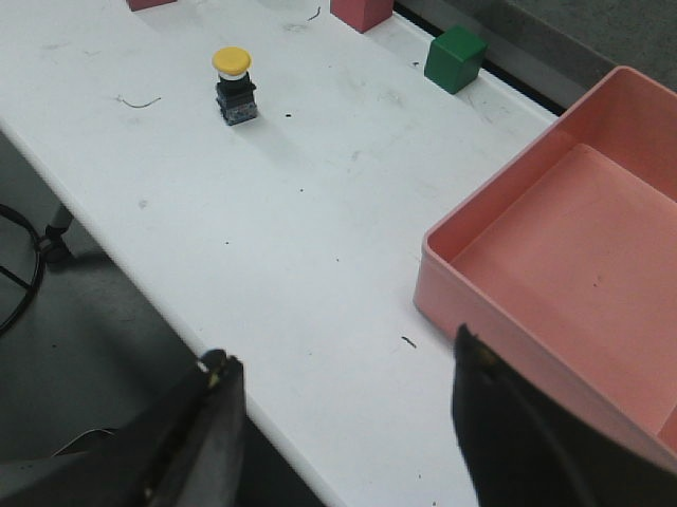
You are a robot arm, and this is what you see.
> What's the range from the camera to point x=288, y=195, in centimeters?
52.8 cm
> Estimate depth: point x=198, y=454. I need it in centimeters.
8.6 cm
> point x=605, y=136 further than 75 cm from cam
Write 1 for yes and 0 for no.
0
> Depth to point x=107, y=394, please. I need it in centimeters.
113.8 cm
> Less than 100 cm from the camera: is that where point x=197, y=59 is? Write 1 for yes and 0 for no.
1
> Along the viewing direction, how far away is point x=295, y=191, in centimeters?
53.2 cm
